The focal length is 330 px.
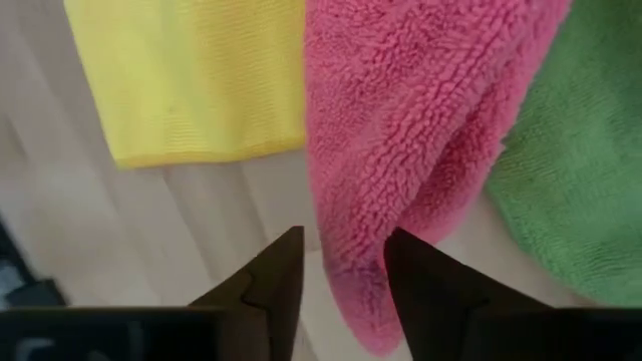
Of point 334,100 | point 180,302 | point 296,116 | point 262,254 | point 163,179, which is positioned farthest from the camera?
point 180,302

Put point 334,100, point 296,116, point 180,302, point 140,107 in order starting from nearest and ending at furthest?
point 334,100 → point 296,116 → point 140,107 → point 180,302

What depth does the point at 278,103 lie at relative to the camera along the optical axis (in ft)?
0.458

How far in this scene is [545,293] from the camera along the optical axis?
0.142 metres

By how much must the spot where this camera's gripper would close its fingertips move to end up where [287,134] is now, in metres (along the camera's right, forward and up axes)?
(-0.024, 0.033, 0.040)

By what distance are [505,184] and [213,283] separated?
16.6 cm

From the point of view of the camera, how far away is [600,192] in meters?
0.117

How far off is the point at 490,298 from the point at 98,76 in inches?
7.50

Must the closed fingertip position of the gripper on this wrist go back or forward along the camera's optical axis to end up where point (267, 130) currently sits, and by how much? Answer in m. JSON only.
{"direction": "forward", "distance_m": 0.035}

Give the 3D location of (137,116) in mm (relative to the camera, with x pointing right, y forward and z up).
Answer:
(-89, 161, 33)

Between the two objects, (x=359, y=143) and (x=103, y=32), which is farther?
(x=103, y=32)

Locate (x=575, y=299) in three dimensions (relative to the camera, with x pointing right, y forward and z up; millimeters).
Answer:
(110, 139, -50)

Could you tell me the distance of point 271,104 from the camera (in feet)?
0.462

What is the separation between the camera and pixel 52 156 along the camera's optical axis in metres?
0.205

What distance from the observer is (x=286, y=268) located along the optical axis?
7.4cm

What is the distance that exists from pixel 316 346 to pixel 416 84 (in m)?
0.160

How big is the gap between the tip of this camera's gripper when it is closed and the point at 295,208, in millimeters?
62

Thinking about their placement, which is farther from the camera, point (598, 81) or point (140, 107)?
point (140, 107)

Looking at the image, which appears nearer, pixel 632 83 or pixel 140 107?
pixel 632 83

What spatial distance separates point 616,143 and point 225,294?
0.443ft

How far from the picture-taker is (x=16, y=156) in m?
0.213

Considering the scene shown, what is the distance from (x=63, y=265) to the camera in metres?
0.232

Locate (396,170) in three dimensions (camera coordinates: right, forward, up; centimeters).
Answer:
(2.2, 9.2, 0.4)

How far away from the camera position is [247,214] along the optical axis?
0.176 metres

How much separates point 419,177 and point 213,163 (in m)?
0.114

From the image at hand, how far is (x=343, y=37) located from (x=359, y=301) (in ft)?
0.276

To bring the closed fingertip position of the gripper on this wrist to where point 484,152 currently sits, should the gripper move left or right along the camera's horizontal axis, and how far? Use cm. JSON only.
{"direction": "right", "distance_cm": 4.2}
